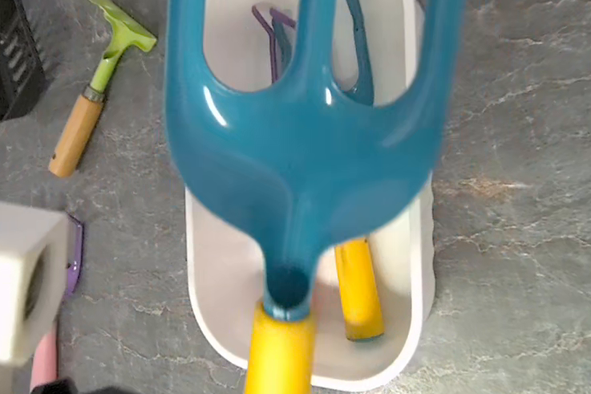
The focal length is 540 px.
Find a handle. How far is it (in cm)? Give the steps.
Pixel: (90, 104)
Endpoints: (57, 176), (96, 90)
Apparent span = √((96 − 57)² + (176 − 90)²) = 94 px
Actual span ≈ 8.5 cm
Distance from the camera = focal length × actual span / apparent span = 540 × 8.5 / 94 = 48.8 cm
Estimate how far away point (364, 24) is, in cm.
36.5
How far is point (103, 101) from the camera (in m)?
0.505
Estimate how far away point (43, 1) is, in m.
0.555
